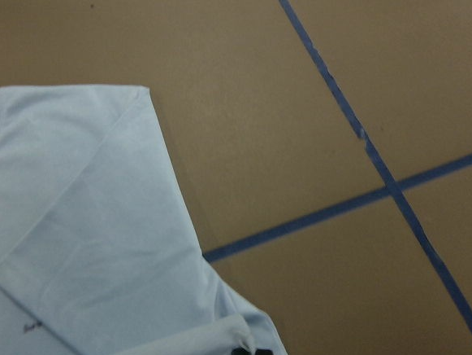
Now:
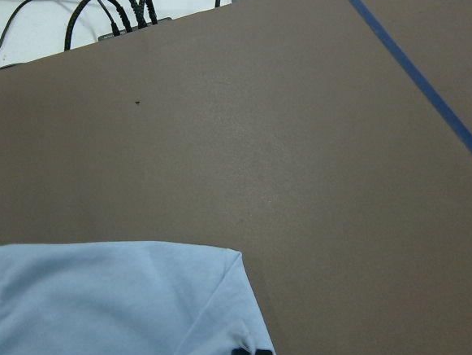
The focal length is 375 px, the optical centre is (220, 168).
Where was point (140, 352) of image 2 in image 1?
[87, 138]
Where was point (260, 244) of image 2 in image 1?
[163, 85]
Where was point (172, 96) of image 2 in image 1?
[116, 1]
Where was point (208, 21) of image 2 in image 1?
out of view
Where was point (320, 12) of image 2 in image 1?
out of view
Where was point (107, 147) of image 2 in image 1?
[71, 33]
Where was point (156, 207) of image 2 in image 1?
[101, 66]
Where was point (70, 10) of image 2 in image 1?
out of view
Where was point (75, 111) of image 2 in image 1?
[51, 11]
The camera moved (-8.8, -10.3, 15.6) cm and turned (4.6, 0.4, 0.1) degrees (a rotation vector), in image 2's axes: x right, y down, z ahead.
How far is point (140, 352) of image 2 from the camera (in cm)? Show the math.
Match in image 1: (87, 138)
Lens distortion: small
With the camera's turn undone = (87, 138) rotated by (-4.6, -0.4, -0.1) degrees = (84, 168)
Shift in y = 168 - 352 = -184 px
Pixels from centre = 168 - 168 = 0 px
Depth = (focal length * move down - pixels from centre * move ahead) / shift = (375 * (-10.3) - 0 * 15.6) / (-184) = (-3862.5 - 0) / (-184) = -3862.5 / (-184) = 21.0 cm
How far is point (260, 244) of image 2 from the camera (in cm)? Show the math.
Match in image 1: (163, 85)
Lens distortion: small
With the camera's turn undone = (163, 85) rotated by (-4.6, -0.4, -0.1) degrees = (161, 116)
Shift in y = 116 - 244 = -128 px
Pixels from centre = 116 - 168 = -52 px
Depth = (focal length * move down - pixels from centre * move ahead) / shift = (375 * (-10.3) - (-52) * 15.6) / (-128) = (-3862.5 - (-811.2)) / (-128) = -3051.3 / (-128) = 23.8 cm
